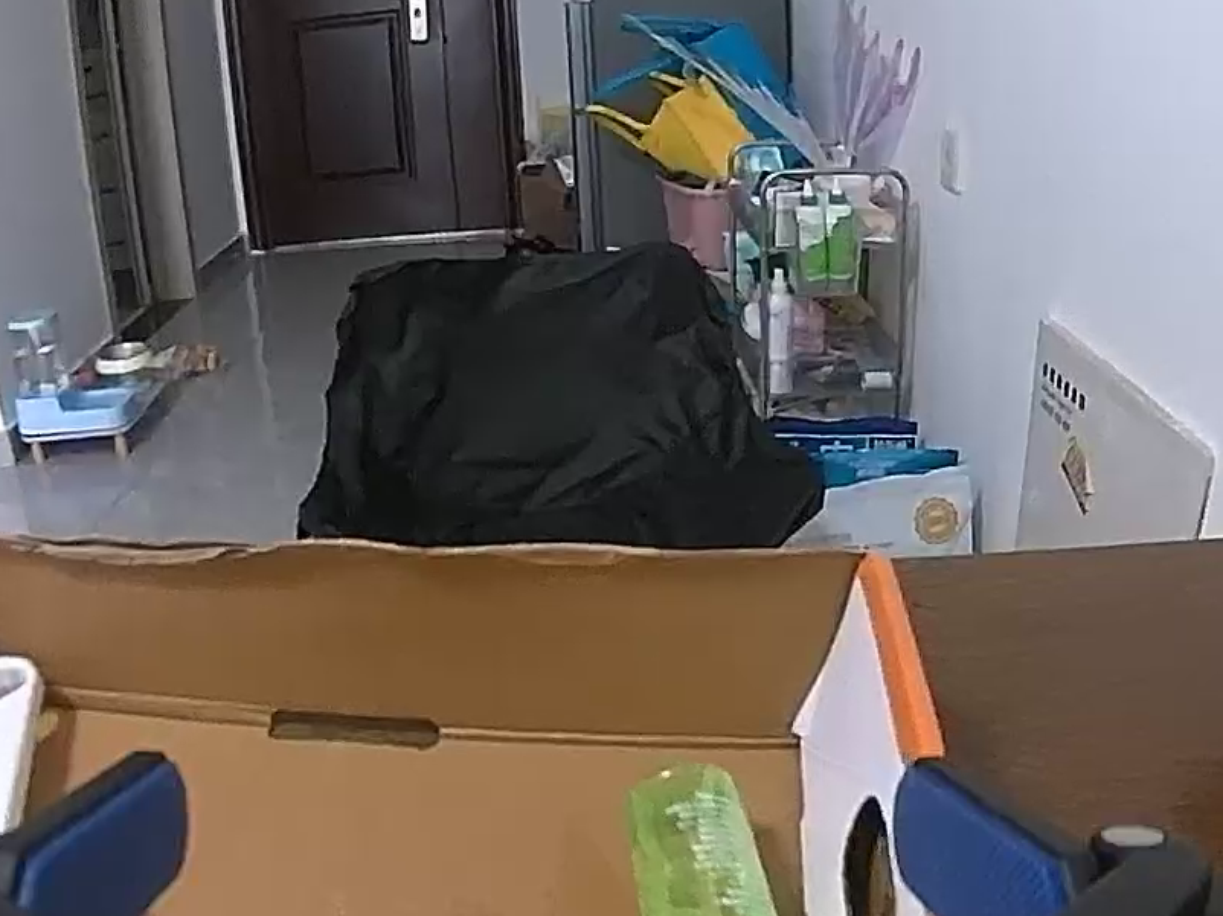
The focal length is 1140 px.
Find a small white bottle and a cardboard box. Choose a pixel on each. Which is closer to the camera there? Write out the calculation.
Small white bottle: at (781, 296), depth ≈ 185.8 cm
Cardboard box: at (407, 743), depth ≈ 36.5 cm
Comparison: 36.5 < 185.8
Closer to the camera: cardboard box
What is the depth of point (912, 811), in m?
0.126
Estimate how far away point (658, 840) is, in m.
0.277
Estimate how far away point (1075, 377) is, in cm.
119.7
